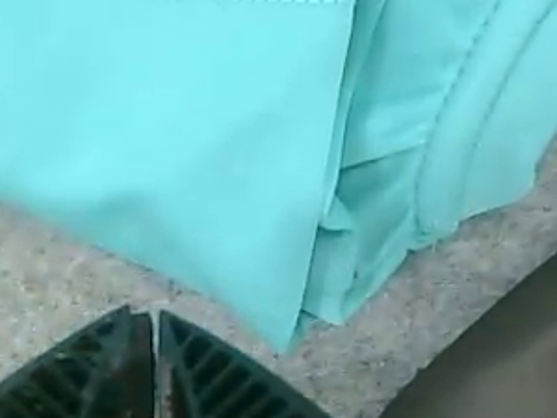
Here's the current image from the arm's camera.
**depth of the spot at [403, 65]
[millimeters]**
159 mm.

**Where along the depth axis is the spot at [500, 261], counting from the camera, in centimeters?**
20.1 cm.

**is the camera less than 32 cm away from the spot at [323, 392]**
Yes.

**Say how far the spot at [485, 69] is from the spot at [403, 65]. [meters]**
0.014 m.

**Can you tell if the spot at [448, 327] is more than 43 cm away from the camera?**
No.

